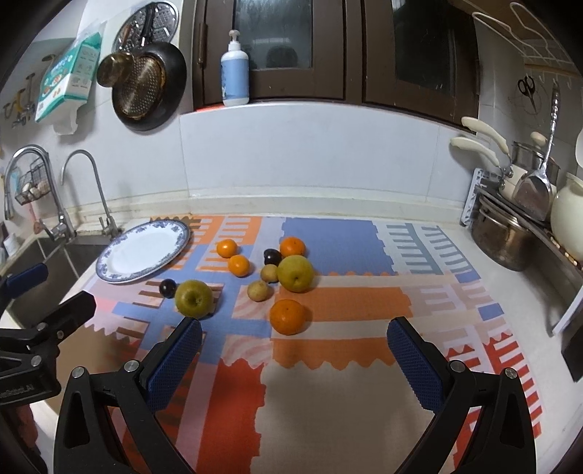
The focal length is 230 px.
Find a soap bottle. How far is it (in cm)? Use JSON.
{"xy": [235, 81], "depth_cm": 35.7}
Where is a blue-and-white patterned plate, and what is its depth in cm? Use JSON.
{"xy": [148, 245], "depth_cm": 39.0}
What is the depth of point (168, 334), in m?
0.232
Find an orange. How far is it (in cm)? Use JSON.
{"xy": [286, 315], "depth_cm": 23.2}
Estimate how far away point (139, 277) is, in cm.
29.5
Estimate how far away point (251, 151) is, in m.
0.440
